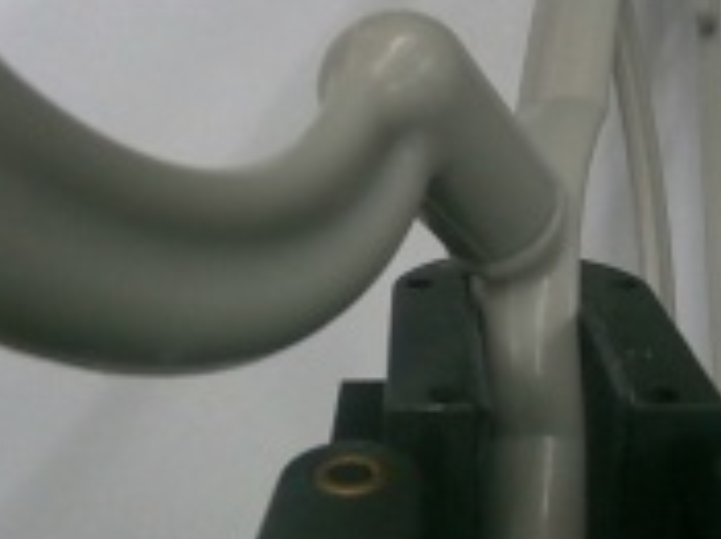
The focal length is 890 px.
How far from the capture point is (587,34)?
109 millimetres

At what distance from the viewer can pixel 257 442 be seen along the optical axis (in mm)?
184

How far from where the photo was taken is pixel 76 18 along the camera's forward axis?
23.4 centimetres

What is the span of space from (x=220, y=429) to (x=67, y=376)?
34mm

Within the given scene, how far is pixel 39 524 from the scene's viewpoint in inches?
6.88

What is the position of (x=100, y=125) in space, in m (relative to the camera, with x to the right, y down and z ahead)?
(-0.061, -0.034, 0.218)

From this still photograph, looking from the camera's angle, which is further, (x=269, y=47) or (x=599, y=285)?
(x=269, y=47)

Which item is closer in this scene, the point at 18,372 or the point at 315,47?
the point at 18,372

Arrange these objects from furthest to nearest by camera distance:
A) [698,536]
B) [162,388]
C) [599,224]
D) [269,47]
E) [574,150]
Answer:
[269,47] > [599,224] > [162,388] > [574,150] > [698,536]

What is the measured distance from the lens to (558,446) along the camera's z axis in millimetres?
85

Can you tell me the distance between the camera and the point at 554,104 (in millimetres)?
103

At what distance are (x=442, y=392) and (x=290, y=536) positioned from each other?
0.072 feet

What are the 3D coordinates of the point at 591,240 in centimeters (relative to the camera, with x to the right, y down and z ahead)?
(5.5, -0.7, 20.7)

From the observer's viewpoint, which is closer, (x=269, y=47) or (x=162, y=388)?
(x=162, y=388)

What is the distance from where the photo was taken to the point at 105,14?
23.5cm

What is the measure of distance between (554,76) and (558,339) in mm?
34

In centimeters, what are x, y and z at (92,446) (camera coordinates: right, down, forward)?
(-5.3, 3.5, 18.2)

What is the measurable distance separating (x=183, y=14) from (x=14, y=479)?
0.123 metres

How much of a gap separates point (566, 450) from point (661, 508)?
12 mm

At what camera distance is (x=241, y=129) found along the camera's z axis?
8.63 inches

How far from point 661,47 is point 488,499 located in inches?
7.42

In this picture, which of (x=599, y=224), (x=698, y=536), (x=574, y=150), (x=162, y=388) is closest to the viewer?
(x=698, y=536)

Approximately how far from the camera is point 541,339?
0.297ft
